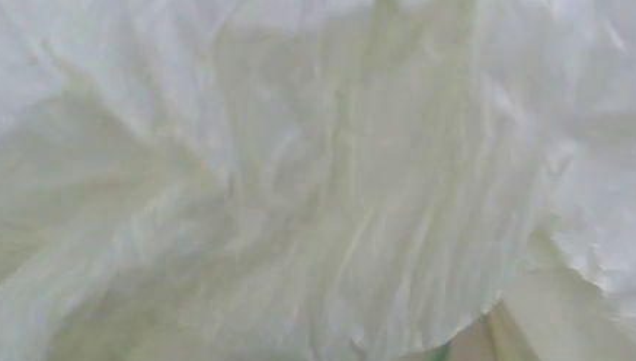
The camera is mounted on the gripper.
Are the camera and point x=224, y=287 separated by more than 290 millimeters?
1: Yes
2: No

2: No

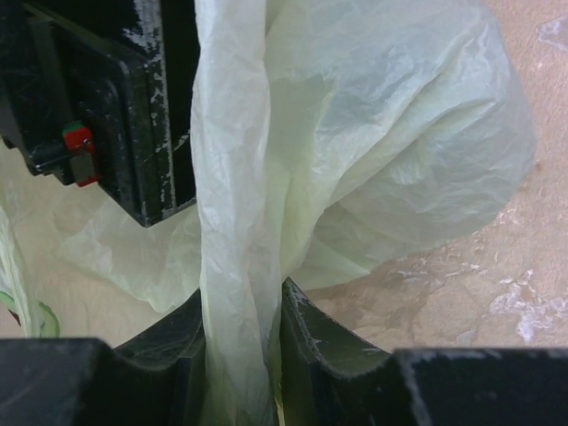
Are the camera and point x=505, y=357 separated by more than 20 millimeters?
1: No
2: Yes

2: Yes

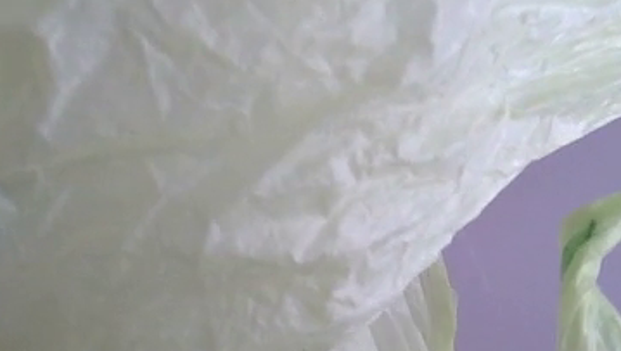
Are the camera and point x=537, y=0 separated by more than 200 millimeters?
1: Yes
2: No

2: No

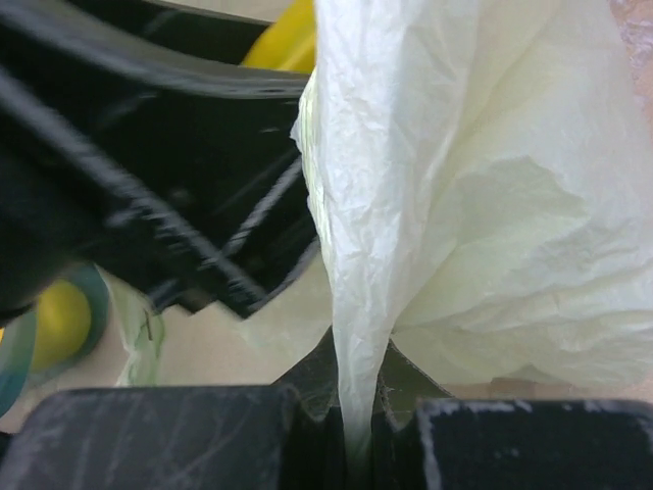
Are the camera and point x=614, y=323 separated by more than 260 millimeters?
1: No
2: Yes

1: No

